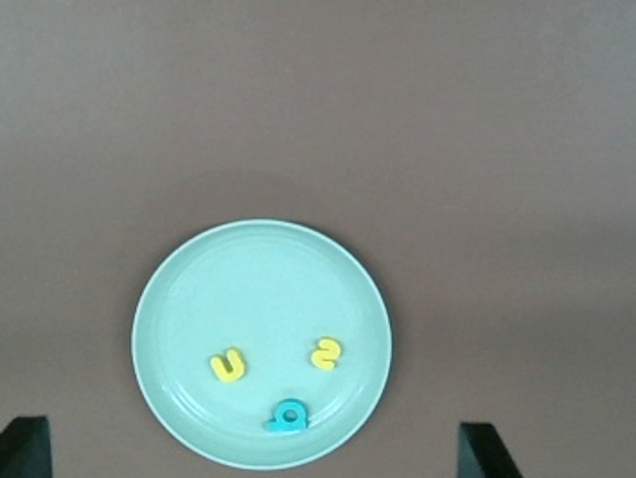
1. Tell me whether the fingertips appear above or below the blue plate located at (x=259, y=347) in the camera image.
Below
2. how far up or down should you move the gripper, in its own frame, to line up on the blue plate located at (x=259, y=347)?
Down: 11.3 centimeters
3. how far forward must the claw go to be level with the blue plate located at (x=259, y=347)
About 37.5 centimeters
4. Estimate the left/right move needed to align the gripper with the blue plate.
Left: 2.3 centimeters
